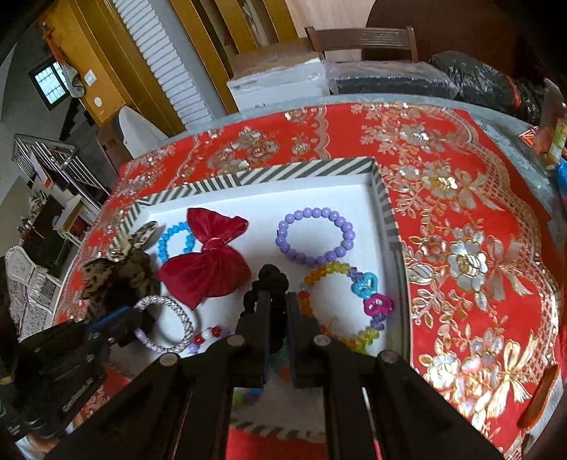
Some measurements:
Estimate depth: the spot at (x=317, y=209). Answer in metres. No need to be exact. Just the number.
0.20
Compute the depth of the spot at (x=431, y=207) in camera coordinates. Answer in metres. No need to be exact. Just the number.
0.17
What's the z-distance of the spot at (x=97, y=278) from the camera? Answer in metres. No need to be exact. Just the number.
0.16
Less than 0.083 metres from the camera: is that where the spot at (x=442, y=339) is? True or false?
false
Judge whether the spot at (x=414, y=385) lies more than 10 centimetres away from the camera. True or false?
false
